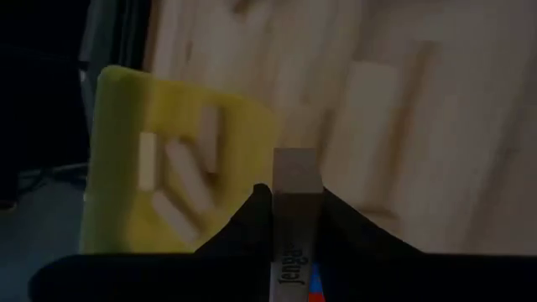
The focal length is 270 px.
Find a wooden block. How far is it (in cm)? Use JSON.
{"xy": [172, 215], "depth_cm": 32.8}
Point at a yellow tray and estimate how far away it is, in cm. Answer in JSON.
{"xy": [143, 104], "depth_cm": 33.2}
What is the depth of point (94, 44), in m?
1.471
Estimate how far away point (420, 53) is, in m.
0.236
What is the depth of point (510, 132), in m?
0.219
